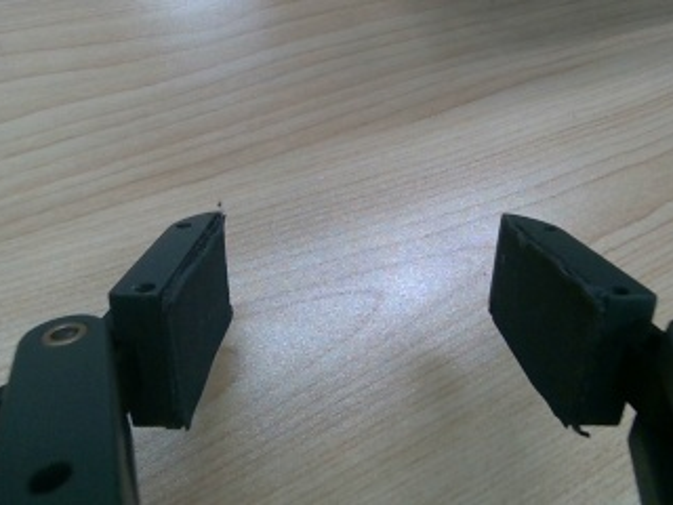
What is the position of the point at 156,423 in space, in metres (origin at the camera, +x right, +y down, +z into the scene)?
(-0.029, 0.028, 0.074)

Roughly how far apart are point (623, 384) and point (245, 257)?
0.091 meters

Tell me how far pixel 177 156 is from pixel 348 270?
0.064 metres

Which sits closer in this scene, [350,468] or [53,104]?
[350,468]

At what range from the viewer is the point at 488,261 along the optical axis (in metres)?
0.135

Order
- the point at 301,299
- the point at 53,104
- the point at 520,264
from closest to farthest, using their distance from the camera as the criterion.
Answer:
1. the point at 520,264
2. the point at 301,299
3. the point at 53,104

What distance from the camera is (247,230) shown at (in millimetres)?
131

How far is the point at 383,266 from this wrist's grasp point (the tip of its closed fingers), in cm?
2.6

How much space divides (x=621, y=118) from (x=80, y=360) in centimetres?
19.4

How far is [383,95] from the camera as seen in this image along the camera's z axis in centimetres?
16.5

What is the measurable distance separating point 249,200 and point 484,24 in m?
0.134

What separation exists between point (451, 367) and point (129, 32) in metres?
0.159

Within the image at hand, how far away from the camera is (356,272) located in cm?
12.8

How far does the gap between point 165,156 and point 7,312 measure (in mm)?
60

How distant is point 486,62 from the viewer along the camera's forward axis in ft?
0.594

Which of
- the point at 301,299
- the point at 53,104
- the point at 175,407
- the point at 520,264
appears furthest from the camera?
the point at 53,104

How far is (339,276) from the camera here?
0.417 ft

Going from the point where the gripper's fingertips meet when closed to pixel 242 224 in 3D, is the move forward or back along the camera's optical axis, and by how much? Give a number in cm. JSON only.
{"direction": "forward", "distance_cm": 2.4}

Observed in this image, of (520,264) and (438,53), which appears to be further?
(438,53)

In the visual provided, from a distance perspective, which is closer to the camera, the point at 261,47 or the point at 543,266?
the point at 543,266

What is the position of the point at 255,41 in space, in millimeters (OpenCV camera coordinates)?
(-30, -79, 171)

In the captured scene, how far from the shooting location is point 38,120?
14.1 centimetres

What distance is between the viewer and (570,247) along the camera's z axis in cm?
8.5

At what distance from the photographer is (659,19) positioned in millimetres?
212

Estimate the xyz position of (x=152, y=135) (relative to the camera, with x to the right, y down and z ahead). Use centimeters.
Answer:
(-5.8, -3.7, 14.3)

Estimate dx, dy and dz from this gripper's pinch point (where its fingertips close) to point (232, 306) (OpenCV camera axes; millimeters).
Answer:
(-31, 19, 11)

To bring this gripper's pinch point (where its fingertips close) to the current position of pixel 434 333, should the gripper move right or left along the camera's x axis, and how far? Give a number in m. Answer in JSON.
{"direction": "right", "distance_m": 0.022}
